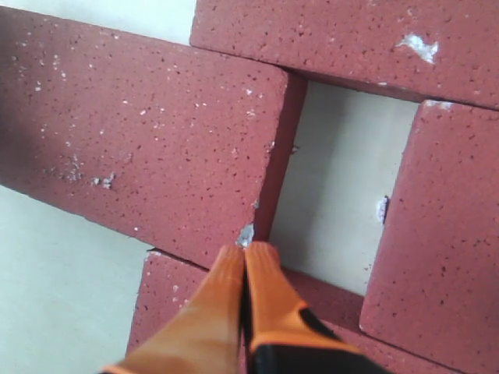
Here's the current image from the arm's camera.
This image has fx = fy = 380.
How far forward until the jaws are level with the red brick at [338, 42]? I need it in centimeters. Reply in plain English.
That'd be 9.8 cm.
Say the move that gets the fingers lined up with the red brick at [338, 42]. I need it in centimeters. Reply in plain English.
You'd go 4.6 cm right and 6.5 cm up.
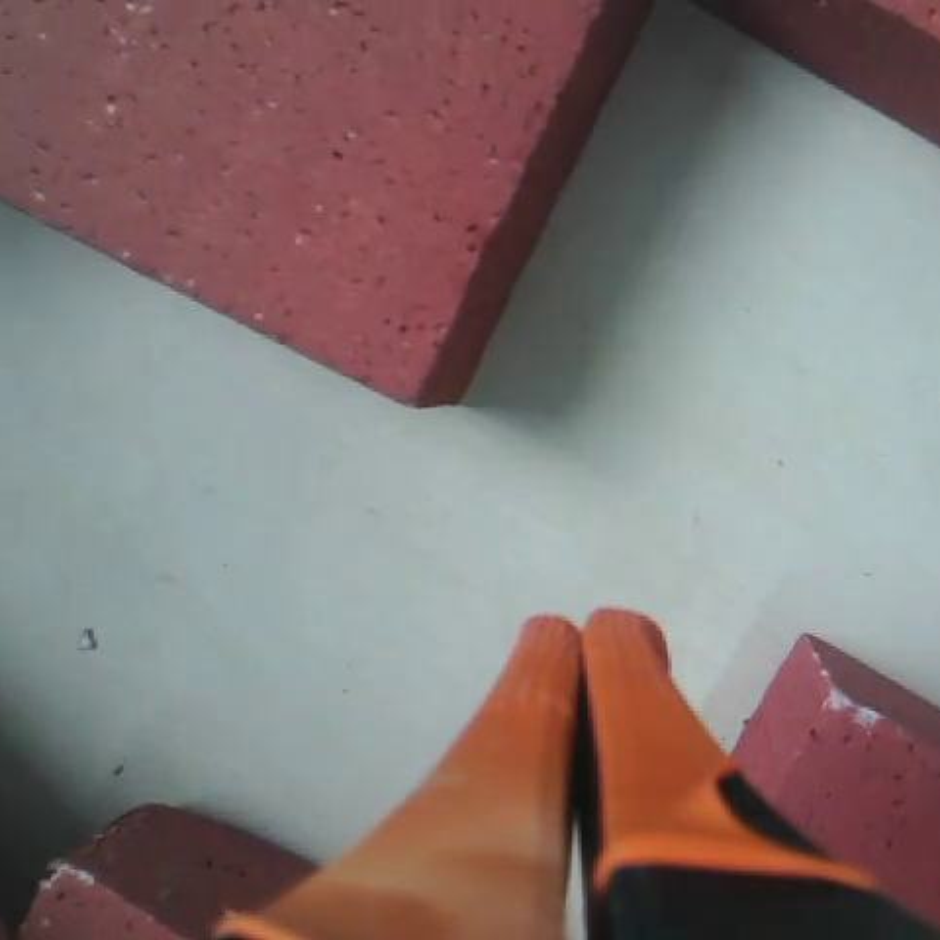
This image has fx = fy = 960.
How far forward until the jaws are level with the red brick at [165, 872]? I need it in centimeters. Reply in plain English.
That'd be 7.8 cm.
Say the move that gets the fingers lined up with the red brick at [165, 872]. I need it in centimeters. Reply in plain English.
You'd go 9.9 cm left and 10.6 cm down.
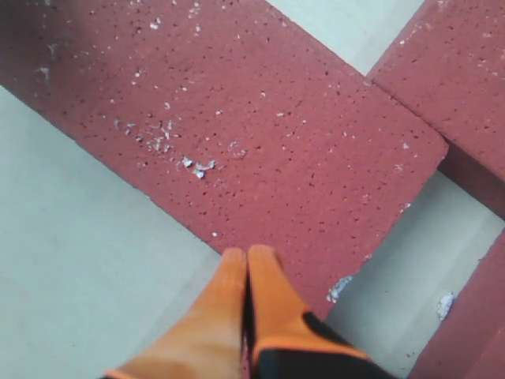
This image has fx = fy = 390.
How far forward until the jaws are level with the red brick at [323, 159]? I need it in centimeters. Reply in plain English.
That'd be 9.0 cm.
Say the move that gets the fingers lined up with the red brick at [323, 159]. I need it in centimeters. Reply in plain English.
You'd go 3.9 cm right and 0.8 cm up.
